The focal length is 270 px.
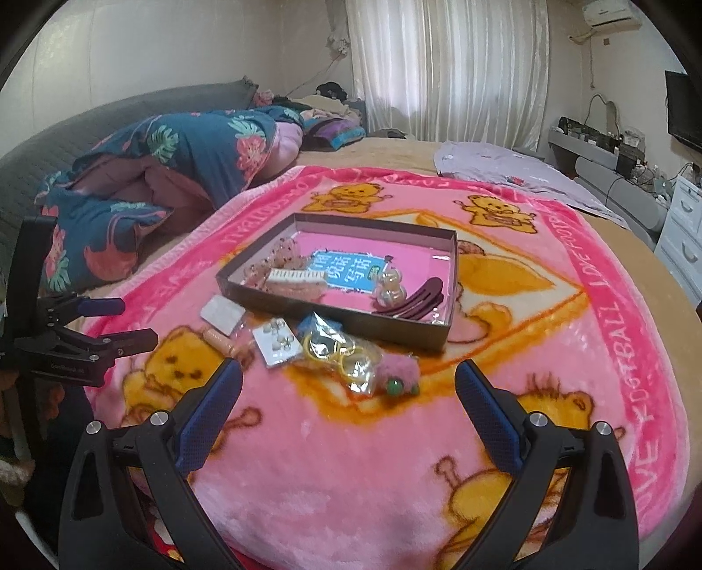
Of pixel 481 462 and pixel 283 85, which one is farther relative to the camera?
pixel 283 85

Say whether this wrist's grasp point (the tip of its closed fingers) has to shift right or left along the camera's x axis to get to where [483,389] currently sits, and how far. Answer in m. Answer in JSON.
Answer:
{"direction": "right", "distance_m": 0.050}

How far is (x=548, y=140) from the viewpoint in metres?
1.938

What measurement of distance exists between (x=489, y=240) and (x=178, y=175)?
2.356 feet

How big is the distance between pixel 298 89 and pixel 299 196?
2.515 meters

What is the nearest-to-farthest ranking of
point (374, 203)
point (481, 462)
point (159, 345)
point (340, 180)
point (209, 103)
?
point (481, 462)
point (159, 345)
point (374, 203)
point (340, 180)
point (209, 103)

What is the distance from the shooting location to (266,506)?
15.7cm

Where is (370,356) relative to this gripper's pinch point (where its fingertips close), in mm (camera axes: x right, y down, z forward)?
(21, 29, 123)

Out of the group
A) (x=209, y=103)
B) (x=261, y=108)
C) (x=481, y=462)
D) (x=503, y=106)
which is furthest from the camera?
(x=503, y=106)

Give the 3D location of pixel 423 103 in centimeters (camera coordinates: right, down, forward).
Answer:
(74.8, -184.7, 215.4)

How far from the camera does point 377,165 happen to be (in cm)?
96.6

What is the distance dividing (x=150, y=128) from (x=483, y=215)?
830 millimetres

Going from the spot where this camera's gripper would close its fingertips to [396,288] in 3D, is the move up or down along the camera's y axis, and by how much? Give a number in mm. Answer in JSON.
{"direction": "up", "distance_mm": 36}

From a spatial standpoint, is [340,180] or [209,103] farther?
[209,103]

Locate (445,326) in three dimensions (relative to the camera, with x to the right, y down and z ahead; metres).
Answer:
(0.094, 0.037, 0.247)

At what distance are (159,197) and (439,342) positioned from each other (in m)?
0.750

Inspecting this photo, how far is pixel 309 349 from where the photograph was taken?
0.820ft

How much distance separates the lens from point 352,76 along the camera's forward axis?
85.36 inches

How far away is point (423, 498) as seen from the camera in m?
0.152

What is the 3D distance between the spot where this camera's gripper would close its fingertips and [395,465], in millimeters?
120

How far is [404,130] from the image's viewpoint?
7.933 ft

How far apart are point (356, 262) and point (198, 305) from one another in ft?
0.807

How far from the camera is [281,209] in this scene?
0.620 meters

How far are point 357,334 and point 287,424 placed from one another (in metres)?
0.124

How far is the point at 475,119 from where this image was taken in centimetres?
209.7

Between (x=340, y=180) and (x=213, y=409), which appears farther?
(x=340, y=180)

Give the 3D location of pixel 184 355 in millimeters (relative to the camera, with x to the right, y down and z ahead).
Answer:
(-193, 80, 267)
